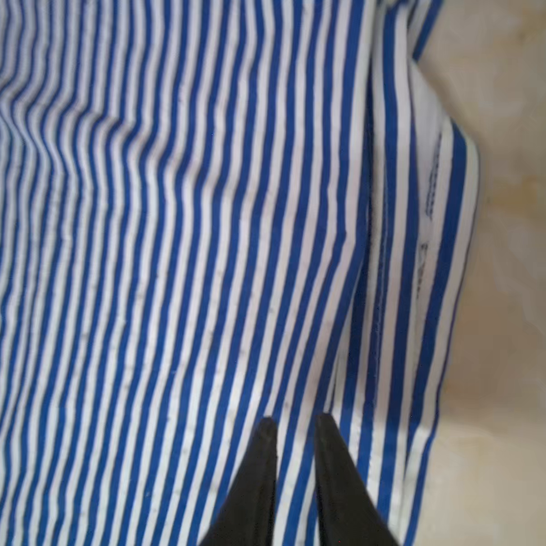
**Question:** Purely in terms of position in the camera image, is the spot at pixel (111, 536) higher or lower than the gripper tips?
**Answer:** lower

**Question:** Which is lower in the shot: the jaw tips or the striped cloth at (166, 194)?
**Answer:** the jaw tips

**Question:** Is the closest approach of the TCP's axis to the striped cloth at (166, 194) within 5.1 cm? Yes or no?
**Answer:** no

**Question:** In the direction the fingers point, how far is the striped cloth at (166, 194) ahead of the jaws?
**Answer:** 70 mm

